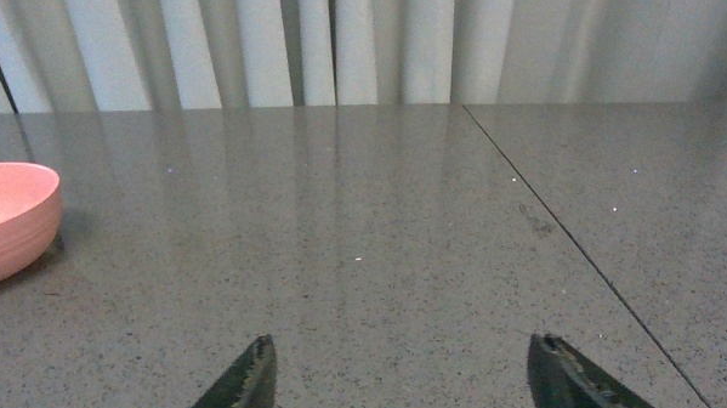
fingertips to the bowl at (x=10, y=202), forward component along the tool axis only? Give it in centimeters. 27.7 cm
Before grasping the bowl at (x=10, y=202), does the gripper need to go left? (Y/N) Y
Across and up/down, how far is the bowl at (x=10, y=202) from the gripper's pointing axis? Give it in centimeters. left by 28.4 cm, down by 10.1 cm
